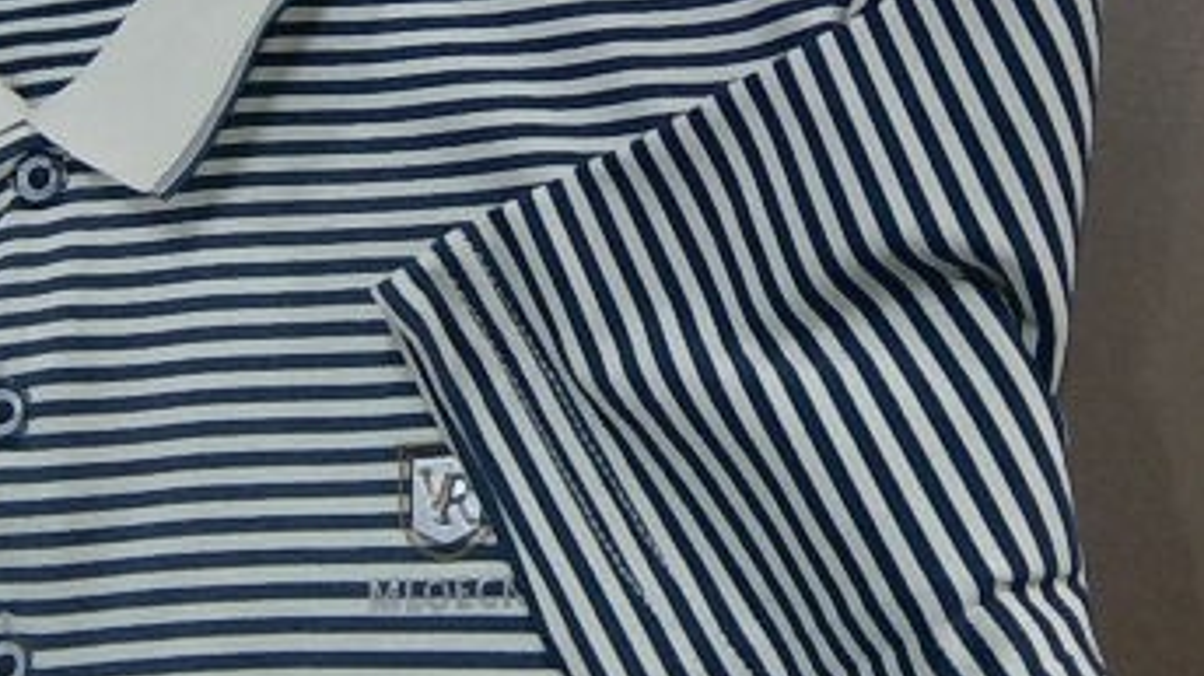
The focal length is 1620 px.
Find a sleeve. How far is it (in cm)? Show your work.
Location: (736, 369)
Opposite edges: (450, 431), (1057, 379)
Apparent span = √((1057 − 450)² + (431 − 379)²) = 609 px
True span ≈ 11.2 cm
Distance from the camera = focal length × true span ÷ apparent span = 1620 × 11.2 ÷ 609 = 29.8 cm
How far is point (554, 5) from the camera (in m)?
0.325
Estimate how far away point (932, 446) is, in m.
0.266
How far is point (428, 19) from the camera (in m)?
0.333
